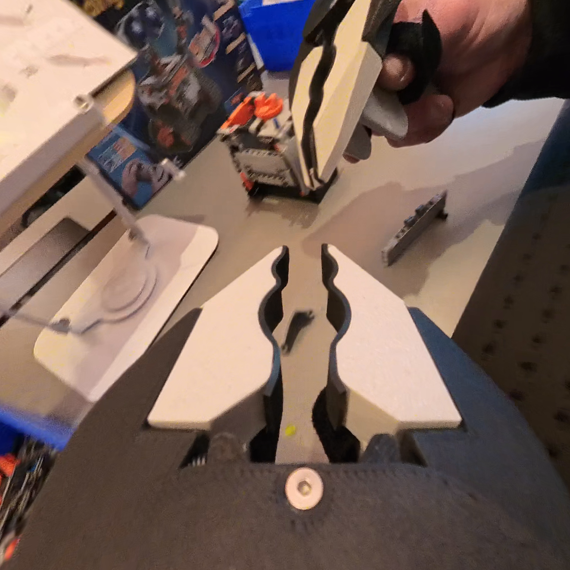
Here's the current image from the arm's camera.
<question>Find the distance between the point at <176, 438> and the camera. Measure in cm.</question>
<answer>Somewhere near 6.3 centimetres.</answer>
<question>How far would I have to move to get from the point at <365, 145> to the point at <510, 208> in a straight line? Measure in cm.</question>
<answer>Around 17.7 centimetres.</answer>
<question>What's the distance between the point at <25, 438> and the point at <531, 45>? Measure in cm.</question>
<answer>About 52.8 centimetres.</answer>
